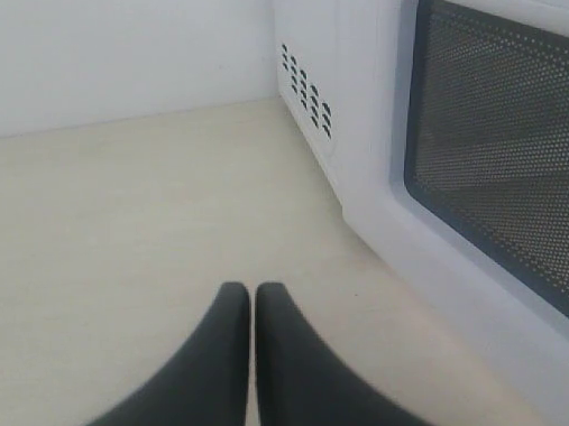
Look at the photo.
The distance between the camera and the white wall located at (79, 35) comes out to 0.585 m.
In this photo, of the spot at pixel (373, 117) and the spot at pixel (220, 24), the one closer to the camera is the spot at pixel (373, 117).
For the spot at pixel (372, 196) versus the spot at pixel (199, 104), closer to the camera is the spot at pixel (372, 196).
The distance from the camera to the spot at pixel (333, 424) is 0.063 m.
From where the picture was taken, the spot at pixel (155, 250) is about 0.446 m away.
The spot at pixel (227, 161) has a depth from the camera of 0.562 m.
